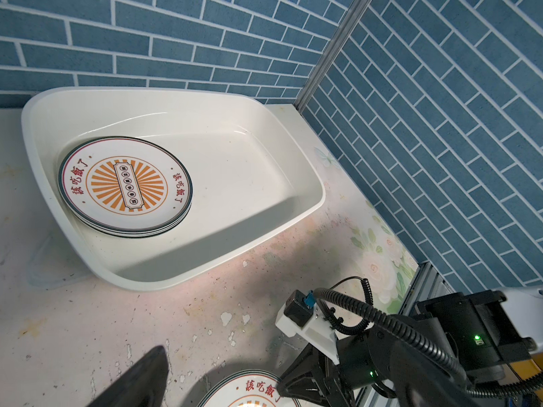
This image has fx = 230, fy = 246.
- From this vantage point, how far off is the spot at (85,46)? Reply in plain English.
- From the viewpoint of this photo, the spot at (85,46) is 16.3 inches away.
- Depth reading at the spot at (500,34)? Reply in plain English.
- The distance between the camera and the spot at (500,34) comes out to 21.8 inches.
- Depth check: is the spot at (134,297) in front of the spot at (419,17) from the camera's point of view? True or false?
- True
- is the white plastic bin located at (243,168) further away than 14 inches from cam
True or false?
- True
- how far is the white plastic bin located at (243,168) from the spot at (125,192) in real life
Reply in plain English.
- The Euclidean distance from the spot at (125,192) to the white plastic bin located at (243,168) measures 10.3 inches.
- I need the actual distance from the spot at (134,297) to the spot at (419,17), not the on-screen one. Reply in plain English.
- The distance separating the spot at (134,297) and the spot at (419,17) is roughly 35.6 inches.
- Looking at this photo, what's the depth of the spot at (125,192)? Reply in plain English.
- The z-distance from the camera to the spot at (125,192) is 14.7 inches.
